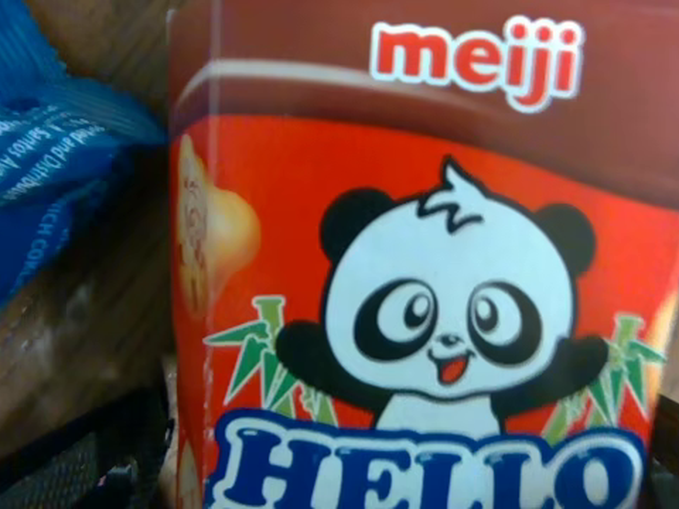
How far is the point at (529, 263) from me, looking through this camera?
5.2 cm
Estimate the true distance between the point at (275, 235) and the point at (634, 447).
5.4 cm
please estimate depth for the point at (62, 115)
6.9 cm
How far away from the viewer does the point at (201, 132) sit?
5.3 cm
how far the point at (62, 115) from the point at (521, 215)
6.5 cm
2.3 cm — is the point at (521, 215) closer than that to the camera? Return a boolean.
false
Give me the depth of the point at (275, 235).
5.2 cm
